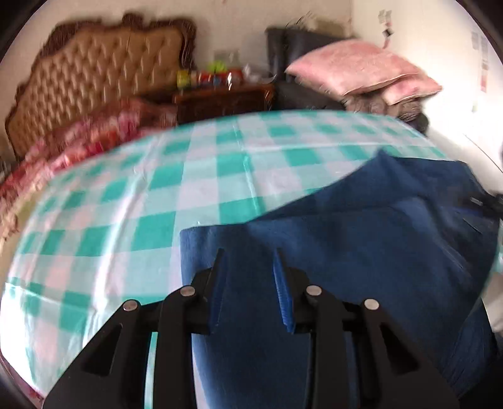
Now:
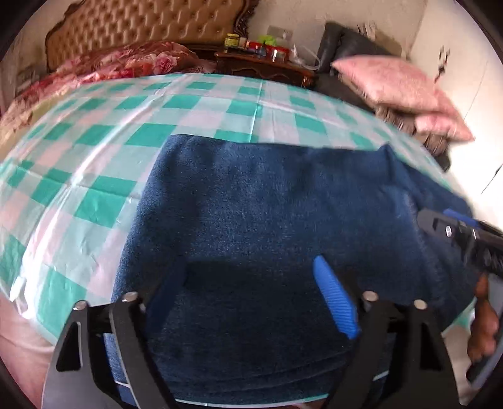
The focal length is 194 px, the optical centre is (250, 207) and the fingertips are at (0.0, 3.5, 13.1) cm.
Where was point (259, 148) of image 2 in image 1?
[282, 224]
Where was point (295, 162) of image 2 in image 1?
[320, 227]
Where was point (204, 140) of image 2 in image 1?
[224, 230]
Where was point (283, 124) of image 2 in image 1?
[277, 170]
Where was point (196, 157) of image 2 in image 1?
[223, 253]
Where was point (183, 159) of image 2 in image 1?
[211, 259]
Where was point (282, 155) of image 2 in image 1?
[305, 224]
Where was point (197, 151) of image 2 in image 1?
[223, 246]
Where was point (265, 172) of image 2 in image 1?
[298, 248]
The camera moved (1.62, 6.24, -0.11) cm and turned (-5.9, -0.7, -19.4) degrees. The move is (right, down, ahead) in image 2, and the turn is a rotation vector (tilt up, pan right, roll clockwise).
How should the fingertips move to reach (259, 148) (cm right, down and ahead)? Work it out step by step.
Match in image 1: (282, 224)
Lens distortion: small
Corrected for the turn = (282, 224) rotated by (5.9, 0.7, 19.4) degrees = (280, 214)
Shift in y = 214 - 148 = 66 px
Pixels from centre = 214 - 207 = 7 px
Depth = (focal length · move down - pixels from centre · move ahead) / shift = (194 · 6.24 - 7 · (-0.11)) / 66 = (1210.56 - (-0.77)) / 66 = 1211.33 / 66 = 18.4 cm
Right of the camera = (x - centre x) · depth / focal length = (259 - 250) · 18.4 / 194 = 0.9 cm
Down from the camera = (y - centre y) · depth / focal length = (148 - 207) · 18.4 / 194 = -5.6 cm
Offset = (right, down, depth) - fingertips = (0.9, -5.6, 18.4) - (0.0, 3.5, 13.1) = (0.9, -9.1, 5.3) cm
Between the fingers? no
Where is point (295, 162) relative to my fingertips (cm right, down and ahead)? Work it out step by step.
Match in image 1: (320, 227)
Lens distortion: small
Corrected for the turn = (320, 227) rotated by (5.9, 0.7, 19.4) degrees = (315, 230)
Shift in y = 230 - 162 = 68 px
Pixels from centre = 230 - 207 = 23 px
Depth = (focal length · move down - pixels from centre · move ahead) / shift = (194 · 6.24 - 23 · (-0.11)) / 68 = (1210.56 - (-2.53)) / 68 = 1213.09 / 68 = 17.8 cm
Right of the camera ≈ 4.3 cm
Down from the camera ≈ -4.3 cm
Offset = (right, down, depth) - fingertips = (4.3, -4.3, 17.8) - (0.0, 3.5, 13.1) = (4.3, -7.8, 4.7) cm
Between the fingers? no
